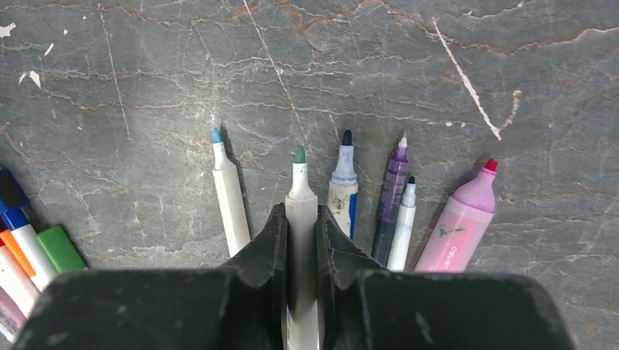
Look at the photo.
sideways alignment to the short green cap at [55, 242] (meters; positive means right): -0.14
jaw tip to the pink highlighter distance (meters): 0.08
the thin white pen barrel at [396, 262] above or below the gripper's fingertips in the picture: below
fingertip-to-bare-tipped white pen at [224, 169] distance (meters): 0.05
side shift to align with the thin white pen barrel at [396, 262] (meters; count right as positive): 0.05
